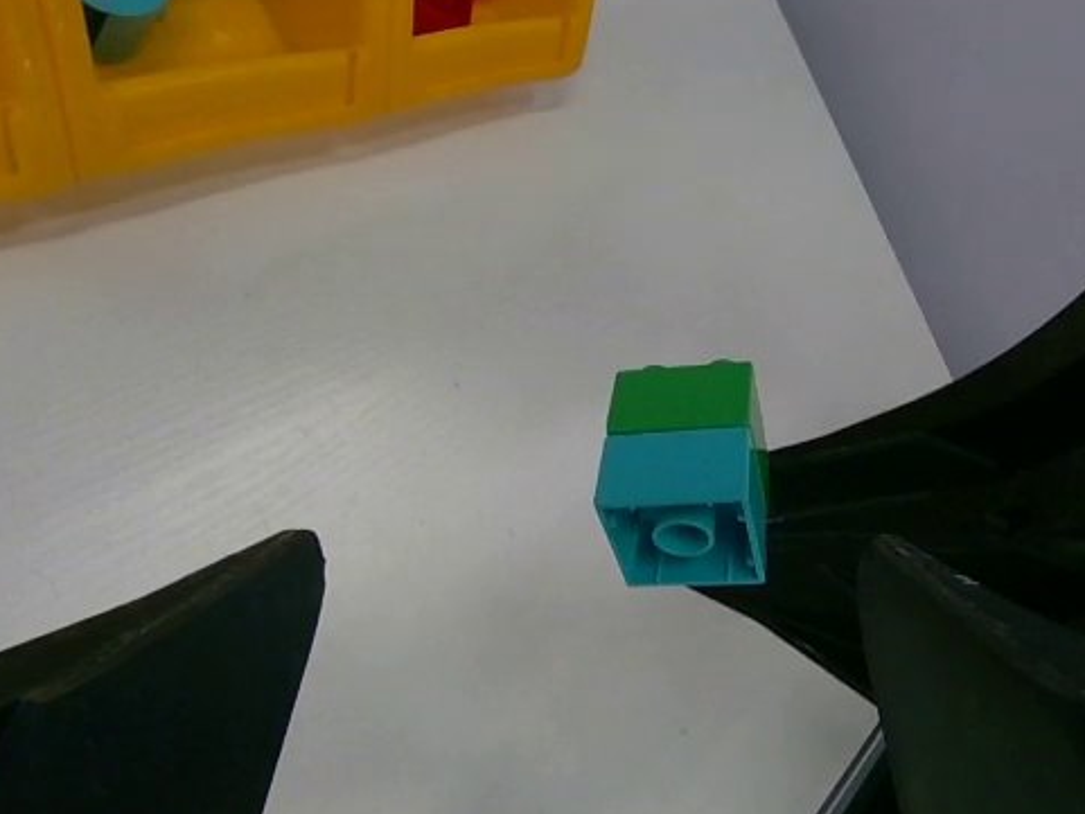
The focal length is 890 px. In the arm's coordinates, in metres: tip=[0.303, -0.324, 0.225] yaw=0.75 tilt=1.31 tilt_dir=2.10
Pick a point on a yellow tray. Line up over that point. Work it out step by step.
Yellow tray: at (287, 32)
Going straight down, the gripper lands at: (211, 652)
Error right in the image: about -0.016 m (measured parallel to the ground, though from here the point appears right of the landing spot)
Error up in the image: about 0.239 m
Image right, in the arm's axes = (cos(yaw), sin(yaw)) = (cos(0.75), sin(0.75)) = (0.732, 0.682)
Image up, in the arm's axes = (-sin(yaw), cos(yaw)) = (-0.682, 0.732)
Move = error right * image right + error up * image up = -0.016 * (0.732, 0.682) + 0.239 * (-0.682, 0.732) = (-0.175, 0.164) m
Goal = tip + move = (0.303, -0.324) + (-0.175, 0.164) = (0.128, -0.160) m
Distance to move = sqrt((-0.175)^2 + 0.164^2) = 0.240 m
Lined up before moving (within 0.02 m)? 0.240 >= 0.02, so no
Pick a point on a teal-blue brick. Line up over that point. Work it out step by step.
Teal-blue brick: at (677, 492)
Going straight down, the gripper lands at: (211, 652)
Error right in the image: about 0.028 m
Error up in the image: about 0.017 m
Image right, in the arm's axes = (cos(yaw), sin(yaw)) = (cos(0.75), sin(0.75)) = (0.732, 0.682)
Image up, in the arm's axes = (-sin(yaw), cos(yaw)) = (-0.682, 0.732)
Move = error right * image right + error up * image up = 0.028 * (0.732, 0.682) + 0.017 * (-0.682, 0.732) = (0.009, 0.032) m
Goal = tip + move = (0.303, -0.324) + (0.009, 0.032) = (0.312, -0.292) m
Distance to move = sqrt(0.009^2 + 0.032^2) = 0.033 m
Lined up before moving (within 0.02 m)? 0.033 >= 0.02, so no
